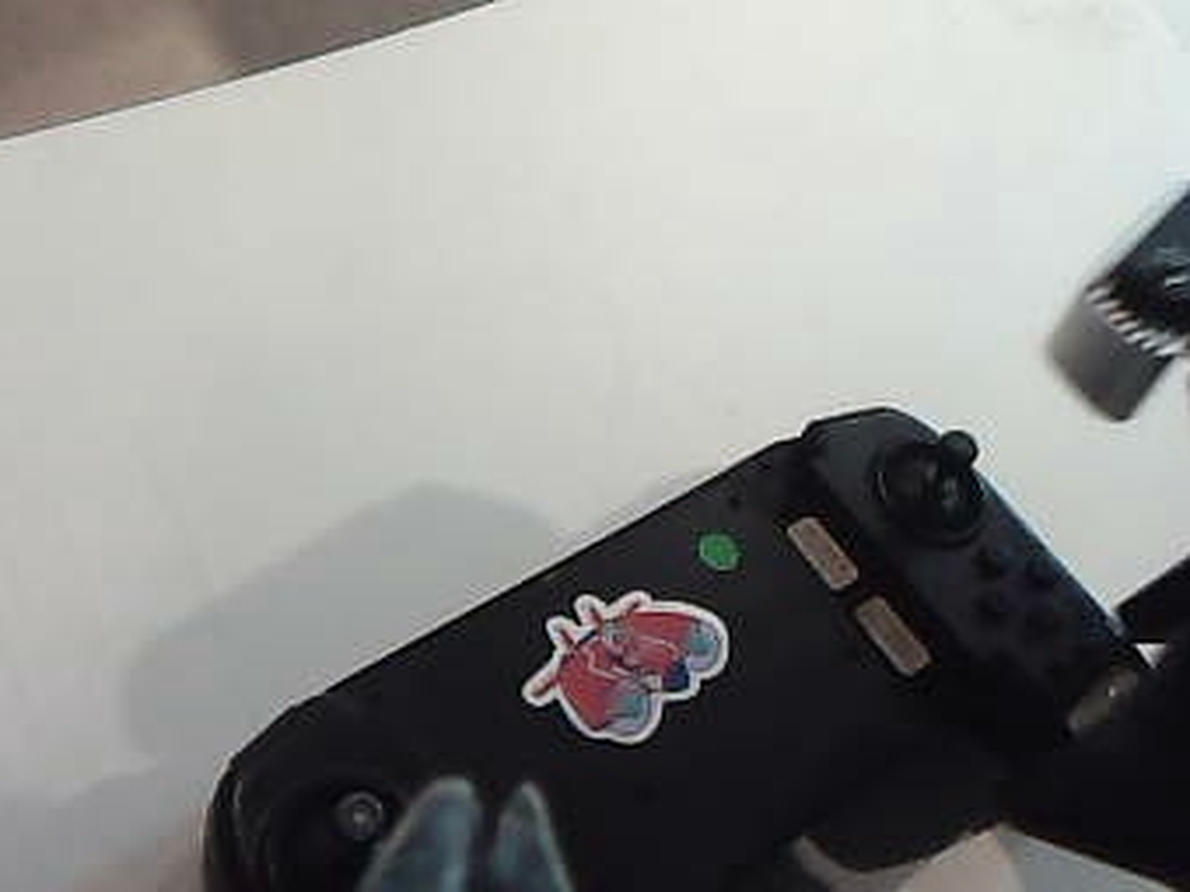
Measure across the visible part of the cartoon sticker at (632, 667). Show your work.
True size ≈ 3.5 cm
Opposite edges: (552, 638), (696, 691)
Apparent size = √((696 - 552)² + (691 - 638)²) = 153 px
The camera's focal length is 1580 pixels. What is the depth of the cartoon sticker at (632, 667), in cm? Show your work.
Distance from the camera = focal length × true size / apparent size = 1580 × 3.5 / 153 = 36.1 cm
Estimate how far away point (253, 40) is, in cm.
137.4
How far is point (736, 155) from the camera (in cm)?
50.1
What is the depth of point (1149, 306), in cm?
32.7
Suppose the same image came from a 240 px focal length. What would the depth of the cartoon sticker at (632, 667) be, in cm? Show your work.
Distance from the camera = focal length × true size / apparent size = 240 × 3.5 / 153 = 5.5 cm
